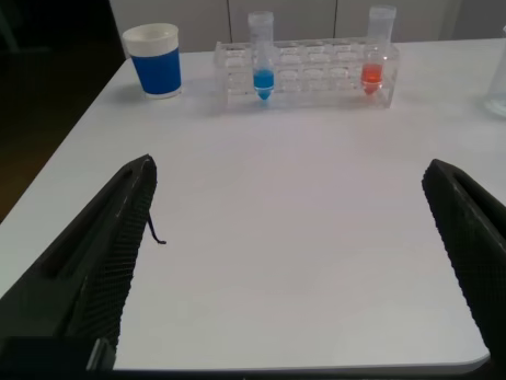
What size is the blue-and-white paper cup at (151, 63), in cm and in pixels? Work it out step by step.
Real size ≈ 10.6 cm
Endpoints: (150, 24), (153, 98)
Apparent size = sqrt((153 - 150)^2 + (98 - 24)^2) = 74 px
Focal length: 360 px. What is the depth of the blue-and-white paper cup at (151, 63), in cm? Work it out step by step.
Distance from the camera = focal length * real size / apparent size = 360 * 10.6 / 74 = 51.6 cm
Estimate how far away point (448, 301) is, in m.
0.27
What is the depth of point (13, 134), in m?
2.02
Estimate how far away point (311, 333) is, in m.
0.25
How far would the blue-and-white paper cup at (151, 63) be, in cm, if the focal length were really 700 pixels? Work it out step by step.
Distance from the camera = focal length * real size / apparent size = 700 * 10.6 / 74 = 100.3 cm
